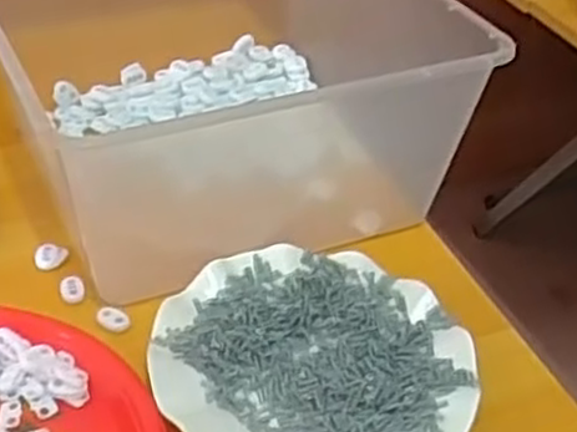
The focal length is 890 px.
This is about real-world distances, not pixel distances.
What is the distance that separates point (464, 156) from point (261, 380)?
0.890m

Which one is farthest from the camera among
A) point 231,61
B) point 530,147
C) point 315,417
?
point 530,147

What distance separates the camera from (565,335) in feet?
4.176

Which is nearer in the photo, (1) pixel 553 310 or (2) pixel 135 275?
(2) pixel 135 275

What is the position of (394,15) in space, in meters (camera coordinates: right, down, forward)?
(0.076, -0.144, 0.650)

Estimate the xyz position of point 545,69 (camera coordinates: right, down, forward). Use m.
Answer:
(0.328, -0.188, 1.166)

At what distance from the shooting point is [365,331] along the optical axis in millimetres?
539

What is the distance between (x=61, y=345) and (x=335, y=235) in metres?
0.207

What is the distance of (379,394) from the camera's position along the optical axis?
0.502 metres

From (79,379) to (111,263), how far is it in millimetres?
100

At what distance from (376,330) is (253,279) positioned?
0.083 m

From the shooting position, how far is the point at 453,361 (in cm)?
51.6

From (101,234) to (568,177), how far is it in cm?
79.1

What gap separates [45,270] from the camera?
581mm

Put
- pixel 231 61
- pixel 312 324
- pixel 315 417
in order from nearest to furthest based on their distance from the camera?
1. pixel 315 417
2. pixel 312 324
3. pixel 231 61

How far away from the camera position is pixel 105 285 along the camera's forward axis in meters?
0.564

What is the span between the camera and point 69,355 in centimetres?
50.3

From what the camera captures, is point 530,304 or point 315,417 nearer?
point 315,417

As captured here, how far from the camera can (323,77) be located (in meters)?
0.754

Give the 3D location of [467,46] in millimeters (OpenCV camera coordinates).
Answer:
(115, -109, 586)

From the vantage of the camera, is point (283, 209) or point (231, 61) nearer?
point (283, 209)

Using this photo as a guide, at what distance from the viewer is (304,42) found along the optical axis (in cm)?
76.5

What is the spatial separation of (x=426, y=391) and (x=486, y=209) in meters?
0.874
